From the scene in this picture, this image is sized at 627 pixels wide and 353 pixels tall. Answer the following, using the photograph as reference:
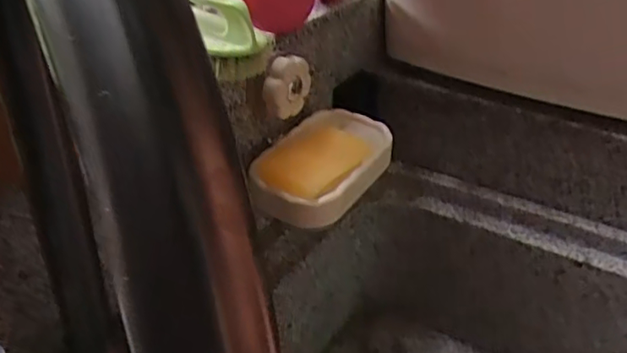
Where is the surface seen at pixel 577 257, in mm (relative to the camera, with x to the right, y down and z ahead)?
(271, 83, 622)

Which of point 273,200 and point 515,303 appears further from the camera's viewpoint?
point 515,303

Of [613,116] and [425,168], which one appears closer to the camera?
[613,116]

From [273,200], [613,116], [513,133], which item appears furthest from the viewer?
[513,133]

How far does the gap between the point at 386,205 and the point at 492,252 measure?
128 millimetres

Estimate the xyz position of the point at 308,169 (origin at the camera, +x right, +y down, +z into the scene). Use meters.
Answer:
(-0.004, -0.006, 0.502)

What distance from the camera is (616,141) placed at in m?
0.586

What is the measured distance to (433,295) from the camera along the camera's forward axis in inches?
28.62

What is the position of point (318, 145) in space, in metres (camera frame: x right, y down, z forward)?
(0.005, -0.027, 0.529)

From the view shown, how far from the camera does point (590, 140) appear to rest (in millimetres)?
600

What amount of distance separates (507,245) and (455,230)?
5.9 cm

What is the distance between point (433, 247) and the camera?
0.704 meters

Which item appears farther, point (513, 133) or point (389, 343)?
point (389, 343)

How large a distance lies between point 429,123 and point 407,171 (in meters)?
0.065

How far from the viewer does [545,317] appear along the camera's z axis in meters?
0.660

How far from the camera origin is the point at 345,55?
637mm

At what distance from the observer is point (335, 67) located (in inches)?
24.61

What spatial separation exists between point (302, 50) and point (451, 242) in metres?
0.285

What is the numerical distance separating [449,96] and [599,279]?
0.242 metres

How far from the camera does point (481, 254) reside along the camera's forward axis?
679 millimetres

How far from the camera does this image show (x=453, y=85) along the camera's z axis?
0.650m

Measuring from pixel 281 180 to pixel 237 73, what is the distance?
94 mm

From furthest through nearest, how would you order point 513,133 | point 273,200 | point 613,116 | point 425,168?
point 425,168
point 513,133
point 613,116
point 273,200
